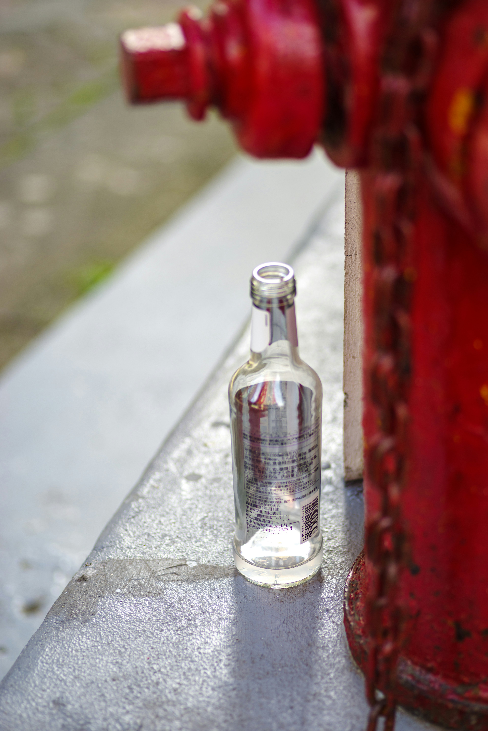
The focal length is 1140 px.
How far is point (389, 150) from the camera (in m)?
0.510
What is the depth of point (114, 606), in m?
0.710
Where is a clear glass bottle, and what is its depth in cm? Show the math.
Location: (275, 441)
Endpoints: (273, 262), (279, 586)
Span in pixels = √((279 − 273)² + (586 − 262)²) = 324 px
Physical span ≈ 20.0 cm
Distance = focal length × physical span ÷ span in pixels = 1140 × 20.0 ÷ 324 = 70.4 cm
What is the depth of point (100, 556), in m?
0.754
